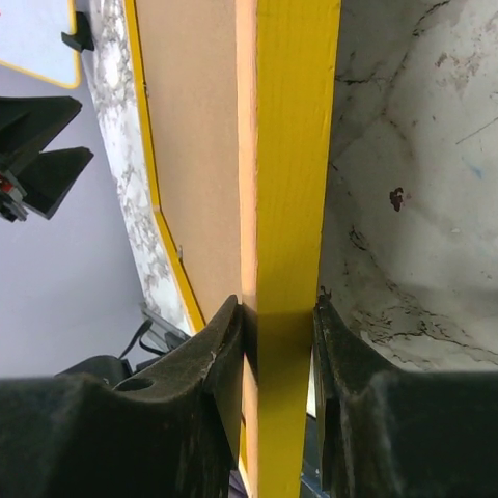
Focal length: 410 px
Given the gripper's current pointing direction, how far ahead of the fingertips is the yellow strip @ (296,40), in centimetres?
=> 1.4 cm
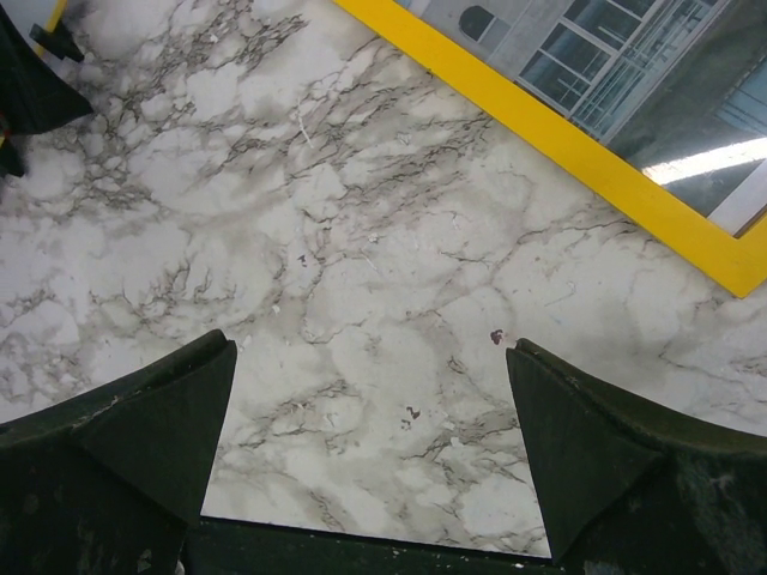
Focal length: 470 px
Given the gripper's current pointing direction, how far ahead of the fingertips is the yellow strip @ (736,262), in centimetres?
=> 6.8 cm
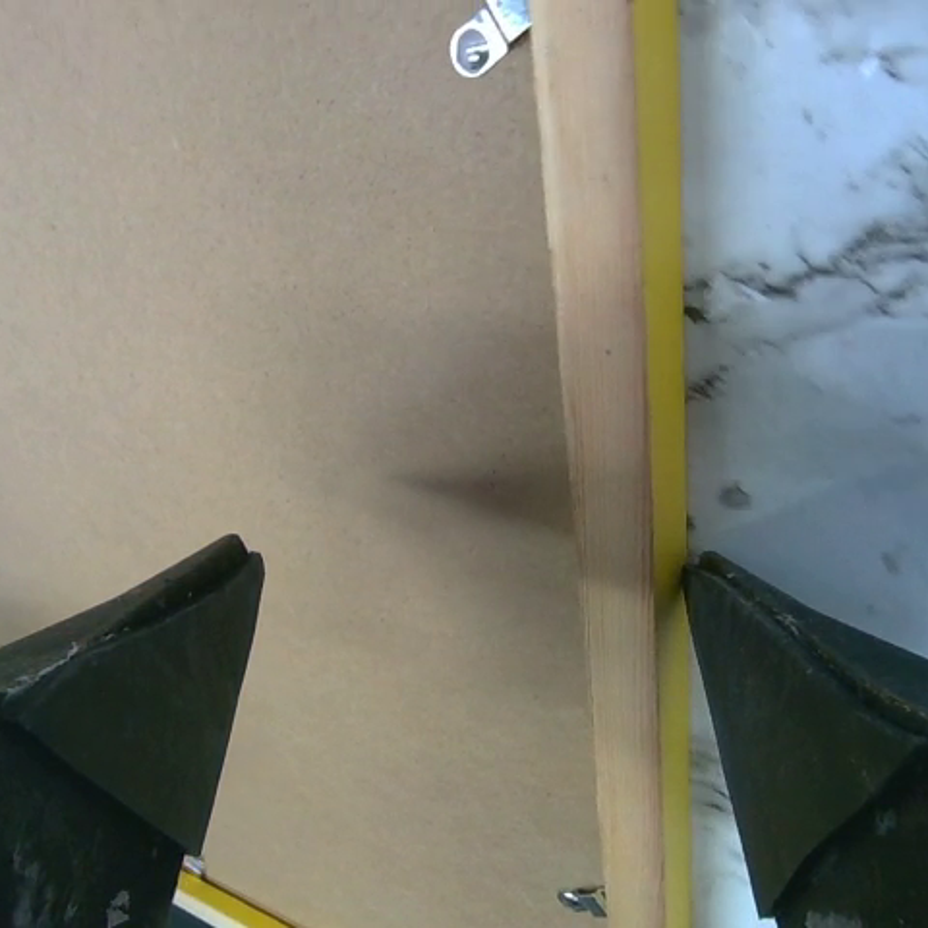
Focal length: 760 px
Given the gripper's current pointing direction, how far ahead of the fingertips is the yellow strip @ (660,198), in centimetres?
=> 2.7 cm
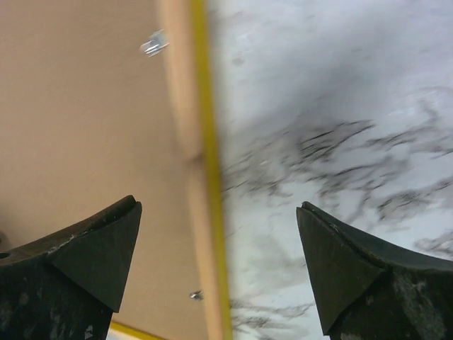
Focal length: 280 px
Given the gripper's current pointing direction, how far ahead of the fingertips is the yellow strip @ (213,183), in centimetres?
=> 3.4 cm
